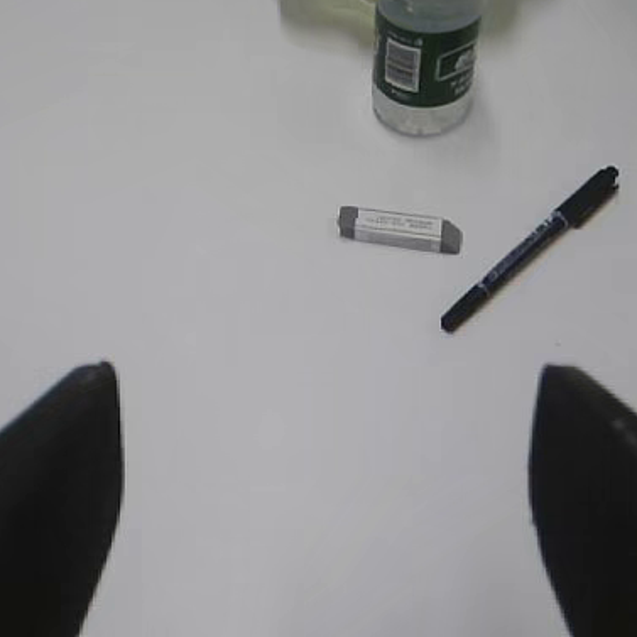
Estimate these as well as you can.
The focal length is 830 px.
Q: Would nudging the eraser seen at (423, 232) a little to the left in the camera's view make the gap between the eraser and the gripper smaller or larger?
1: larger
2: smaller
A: 2
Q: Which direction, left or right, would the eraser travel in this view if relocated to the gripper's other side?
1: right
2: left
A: 2
